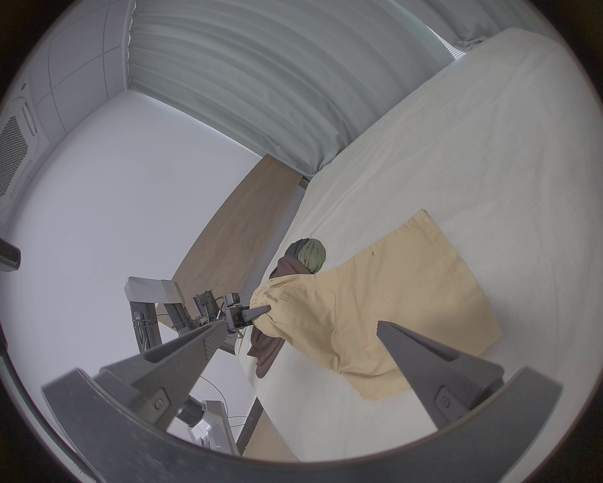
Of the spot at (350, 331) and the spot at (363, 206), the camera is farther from the spot at (363, 206).
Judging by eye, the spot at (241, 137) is 1240 mm from the camera.
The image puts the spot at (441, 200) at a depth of 245 mm.
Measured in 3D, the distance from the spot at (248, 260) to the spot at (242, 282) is 146 mm.
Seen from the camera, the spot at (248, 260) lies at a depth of 1018 mm.
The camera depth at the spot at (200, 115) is 1097 mm.
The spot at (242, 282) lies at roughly 957 mm from the camera.
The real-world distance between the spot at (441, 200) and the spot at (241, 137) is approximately 1527 mm.
